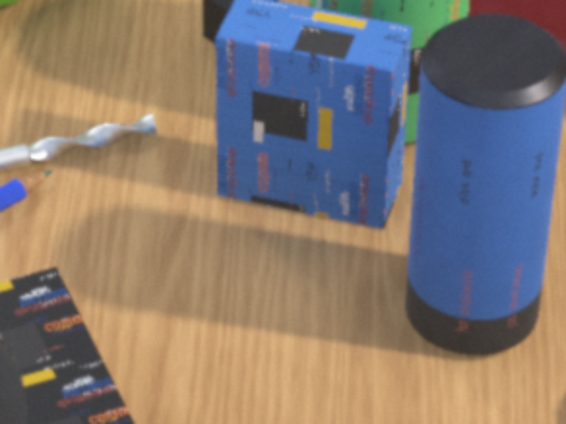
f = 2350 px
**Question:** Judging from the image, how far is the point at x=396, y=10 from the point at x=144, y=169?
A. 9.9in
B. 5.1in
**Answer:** B

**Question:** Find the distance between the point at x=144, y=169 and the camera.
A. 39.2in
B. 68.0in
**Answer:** A

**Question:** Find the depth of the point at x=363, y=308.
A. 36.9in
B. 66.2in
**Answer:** A

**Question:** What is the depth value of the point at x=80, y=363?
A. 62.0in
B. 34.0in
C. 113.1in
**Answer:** B

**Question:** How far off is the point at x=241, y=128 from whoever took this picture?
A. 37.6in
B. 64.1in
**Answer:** A

